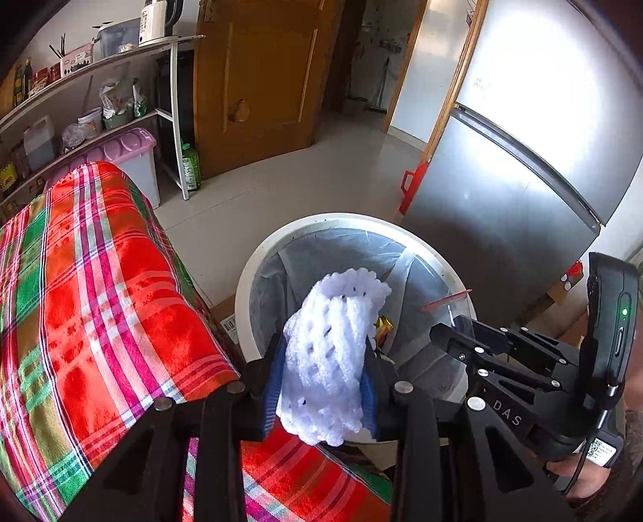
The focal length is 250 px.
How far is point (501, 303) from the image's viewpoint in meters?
0.563

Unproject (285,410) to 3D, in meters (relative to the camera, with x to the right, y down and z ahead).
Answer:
(-0.014, 0.058, 0.094)

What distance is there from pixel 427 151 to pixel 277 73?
83.2 cm

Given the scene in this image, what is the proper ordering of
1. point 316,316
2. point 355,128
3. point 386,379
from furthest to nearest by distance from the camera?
point 355,128, point 316,316, point 386,379

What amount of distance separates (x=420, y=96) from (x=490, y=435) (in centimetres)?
250.0

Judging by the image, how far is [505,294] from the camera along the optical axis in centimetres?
54.4

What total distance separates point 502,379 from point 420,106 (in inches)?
96.53

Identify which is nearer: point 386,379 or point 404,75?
point 386,379

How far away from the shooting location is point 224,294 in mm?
742

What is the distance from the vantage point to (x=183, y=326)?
0.133m

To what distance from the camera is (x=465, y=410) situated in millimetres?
61

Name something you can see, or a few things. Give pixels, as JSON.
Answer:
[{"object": "white foam fruit net", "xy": [328, 361]}, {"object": "clear plastic liner", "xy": [301, 264]}]

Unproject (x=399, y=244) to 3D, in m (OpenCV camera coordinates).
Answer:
(0.102, -0.040, 0.294)

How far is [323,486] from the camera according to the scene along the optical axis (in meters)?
0.092

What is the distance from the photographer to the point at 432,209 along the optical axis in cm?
61.3

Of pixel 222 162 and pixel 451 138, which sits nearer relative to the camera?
pixel 451 138

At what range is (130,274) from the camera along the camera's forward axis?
0.142m

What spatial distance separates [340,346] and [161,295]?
0.122 meters
